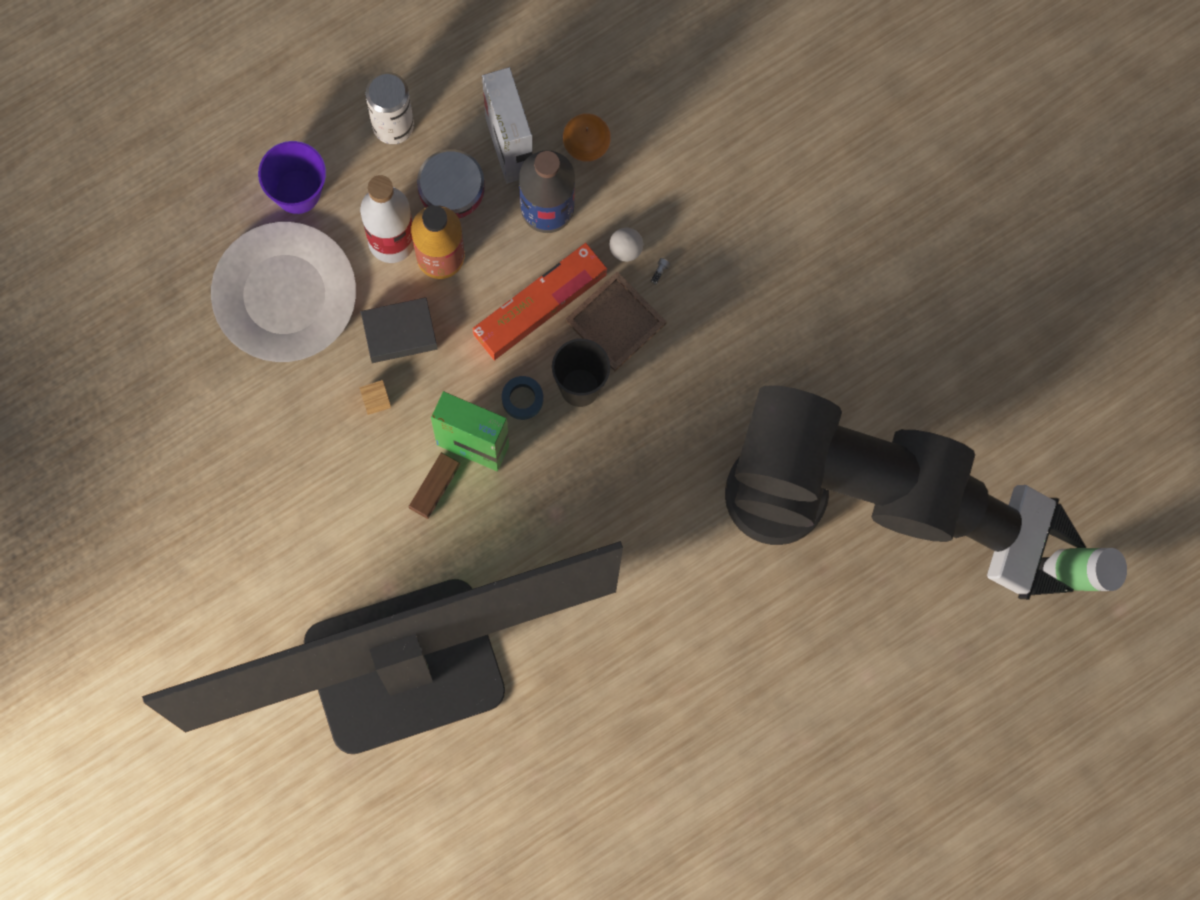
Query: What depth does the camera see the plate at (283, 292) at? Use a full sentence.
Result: The plate at (283, 292) appears at a camera distance of 3.42 m.
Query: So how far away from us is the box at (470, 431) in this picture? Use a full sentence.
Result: The picture puts the box at (470, 431) at a depth of 3.22 m.
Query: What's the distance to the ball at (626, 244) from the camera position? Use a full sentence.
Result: The depth of the ball at (626, 244) is 3.40 m.
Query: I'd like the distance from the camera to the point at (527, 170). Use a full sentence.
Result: The camera is separated from the point at (527, 170) by 3.31 m.
